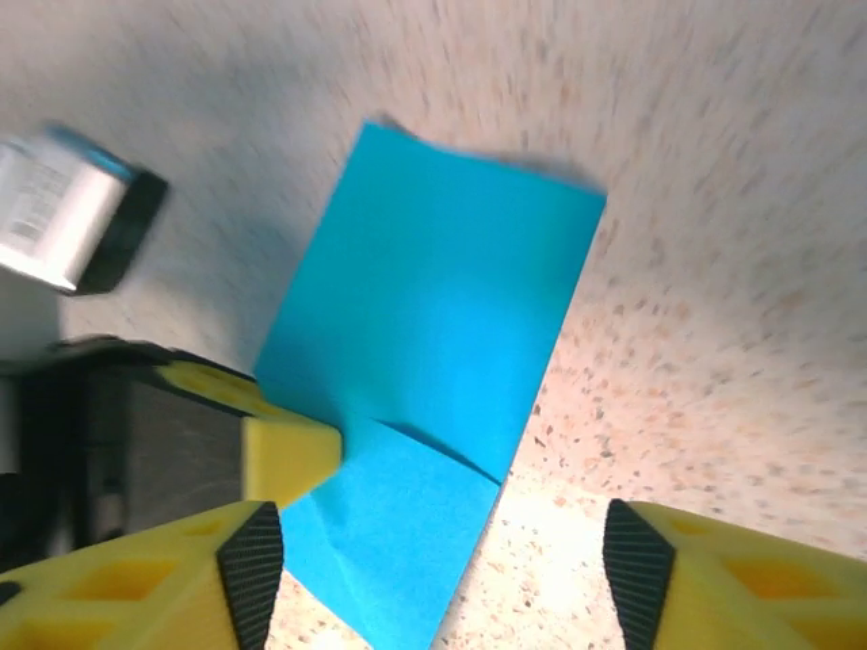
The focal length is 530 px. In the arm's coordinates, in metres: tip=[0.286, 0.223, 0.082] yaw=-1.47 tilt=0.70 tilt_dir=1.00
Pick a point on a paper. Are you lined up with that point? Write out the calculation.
Paper: at (413, 335)
Going straight down, the gripper lands at: (587, 434)
Gap right in the picture ≈ -0.062 m
Gap up in the picture ≈ 0.028 m
Picture right, in the arm's axes = (cos(yaw), sin(yaw)) = (cos(-1.47), sin(-1.47)) = (0.101, -0.995)
Picture up, in the arm's axes = (-sin(yaw), cos(yaw)) = (0.995, 0.101)
Move = gap right * picture right + gap up * picture up = -0.062 * (0.101, -0.995) + 0.028 * (0.995, 0.101) = (0.022, 0.065) m
Goal = tip + move = (0.286, 0.223) + (0.022, 0.065) = (0.308, 0.288) m
Distance to move = sqrt(0.022^2 + 0.065^2) = 0.069 m
Lined up (within 0.02 m)? 0.069 >= 0.02, so no
